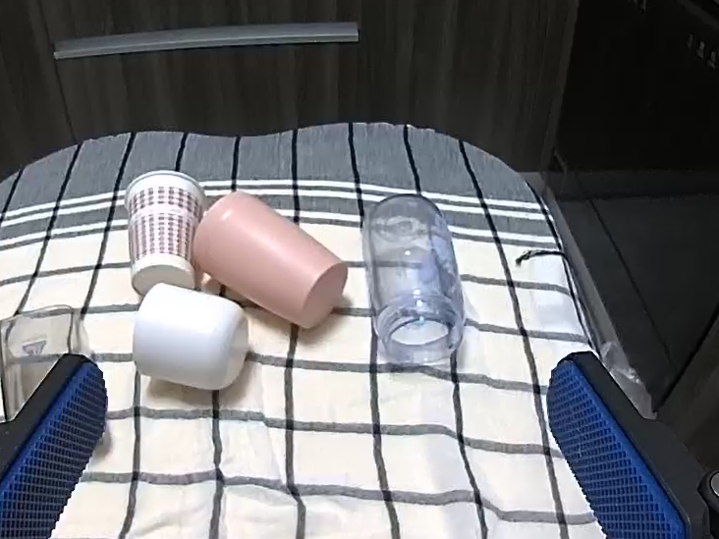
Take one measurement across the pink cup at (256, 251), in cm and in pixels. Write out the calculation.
True size ≈ 12.1 cm
Endpoints: (203, 216), (336, 304)
Apparent size = √((336 - 203)² + (304 - 216)²) = 159 px
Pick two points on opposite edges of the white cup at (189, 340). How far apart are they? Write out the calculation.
True size ≈ 6.4 cm
Endpoints: (181, 384), (199, 291)
Apparent size = √((199 - 181)² + (384 - 291)²) = 95 px
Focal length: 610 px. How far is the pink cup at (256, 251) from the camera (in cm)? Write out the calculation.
Depth = focal length × true size / apparent size = 610 × 12.1 / 159 = 46.4 cm
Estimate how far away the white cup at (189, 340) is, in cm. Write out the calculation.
Depth = focal length × true size / apparent size = 610 × 6.4 / 95 = 41.1 cm
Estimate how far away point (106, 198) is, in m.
0.592
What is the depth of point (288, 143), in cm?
65.9
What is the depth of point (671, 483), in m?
0.069
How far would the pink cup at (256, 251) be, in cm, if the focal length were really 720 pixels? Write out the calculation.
Depth = focal length × true size / apparent size = 720 × 12.1 / 159 = 54.8 cm
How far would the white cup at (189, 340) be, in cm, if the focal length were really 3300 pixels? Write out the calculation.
Depth = focal length × true size / apparent size = 3300 × 6.4 / 95 = 222.3 cm
